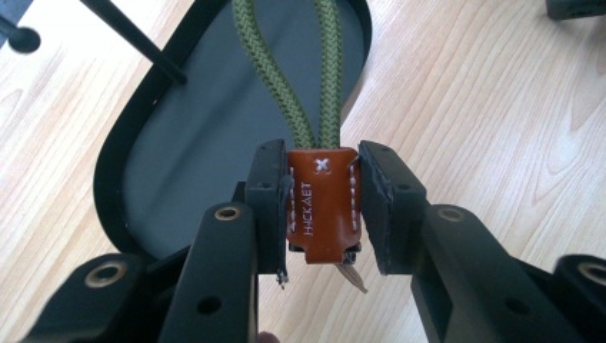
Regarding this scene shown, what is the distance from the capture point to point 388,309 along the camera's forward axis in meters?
0.262

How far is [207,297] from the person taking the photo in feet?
0.175

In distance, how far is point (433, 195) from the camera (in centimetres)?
26.8

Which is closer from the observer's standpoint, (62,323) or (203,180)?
(62,323)

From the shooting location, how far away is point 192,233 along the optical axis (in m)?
0.275

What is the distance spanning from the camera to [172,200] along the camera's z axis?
0.915ft

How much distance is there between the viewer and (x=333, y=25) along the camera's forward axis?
10.2 cm

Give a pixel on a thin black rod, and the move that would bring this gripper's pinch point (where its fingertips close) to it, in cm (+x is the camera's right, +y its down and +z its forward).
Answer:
(135, 43), offset (-12.4, -8.9, 9.7)

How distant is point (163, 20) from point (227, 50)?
0.071 meters

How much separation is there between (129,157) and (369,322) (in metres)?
0.258

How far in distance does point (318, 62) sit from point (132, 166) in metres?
0.195

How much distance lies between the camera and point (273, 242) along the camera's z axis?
0.273 feet

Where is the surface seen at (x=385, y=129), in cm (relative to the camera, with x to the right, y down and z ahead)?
(7.3, -3.8, 27.5)

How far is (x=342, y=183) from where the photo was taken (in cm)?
10.1

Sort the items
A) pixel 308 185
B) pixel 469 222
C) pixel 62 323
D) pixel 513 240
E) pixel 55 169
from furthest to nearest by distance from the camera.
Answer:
pixel 55 169 > pixel 513 240 > pixel 308 185 > pixel 469 222 > pixel 62 323

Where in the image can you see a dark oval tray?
(177, 163)

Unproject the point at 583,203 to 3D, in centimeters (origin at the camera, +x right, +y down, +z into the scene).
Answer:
(23.9, 2.7, 26.2)
